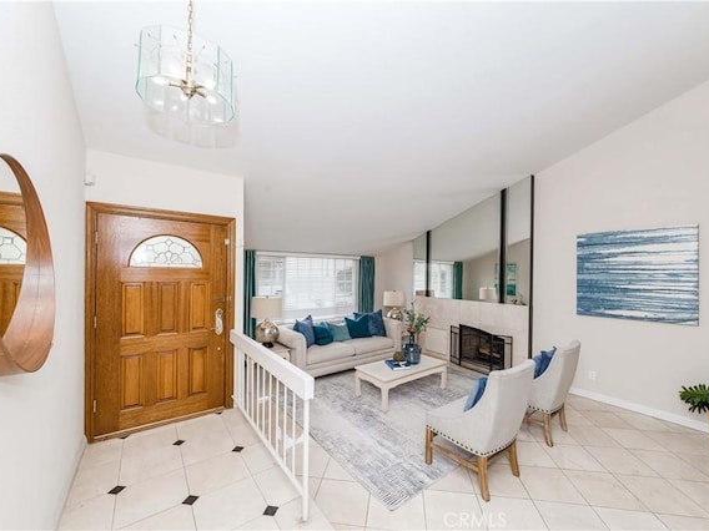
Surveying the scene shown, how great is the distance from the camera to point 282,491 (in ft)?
6.84

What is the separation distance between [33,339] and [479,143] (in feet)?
12.0

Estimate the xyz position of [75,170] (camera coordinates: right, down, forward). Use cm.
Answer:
(-196, -67, 228)

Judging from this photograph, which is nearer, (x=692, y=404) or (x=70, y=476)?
(x=70, y=476)

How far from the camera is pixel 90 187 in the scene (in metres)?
2.66

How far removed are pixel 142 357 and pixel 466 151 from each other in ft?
12.3

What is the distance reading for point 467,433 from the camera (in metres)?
2.15

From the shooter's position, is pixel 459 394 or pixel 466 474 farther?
pixel 459 394

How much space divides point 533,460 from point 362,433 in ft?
4.67

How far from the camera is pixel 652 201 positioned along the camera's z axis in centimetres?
332

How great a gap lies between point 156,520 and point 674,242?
4909 mm

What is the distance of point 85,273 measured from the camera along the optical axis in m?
2.60

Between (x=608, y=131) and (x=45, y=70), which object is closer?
(x=45, y=70)

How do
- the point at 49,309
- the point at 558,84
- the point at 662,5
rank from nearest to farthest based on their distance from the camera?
the point at 49,309, the point at 662,5, the point at 558,84

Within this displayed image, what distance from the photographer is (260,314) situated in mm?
3975

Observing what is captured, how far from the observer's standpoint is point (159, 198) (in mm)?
2916

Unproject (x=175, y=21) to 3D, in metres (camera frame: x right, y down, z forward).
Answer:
(-0.96, -1.31, 1.72)

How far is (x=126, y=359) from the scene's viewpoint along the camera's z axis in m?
2.78

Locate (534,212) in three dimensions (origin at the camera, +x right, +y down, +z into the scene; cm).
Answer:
(256, -75, 440)

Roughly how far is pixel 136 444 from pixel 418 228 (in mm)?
4755

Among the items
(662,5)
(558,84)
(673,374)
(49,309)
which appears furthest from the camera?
(673,374)

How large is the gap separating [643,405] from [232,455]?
4184mm

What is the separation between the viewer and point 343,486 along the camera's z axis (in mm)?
2193
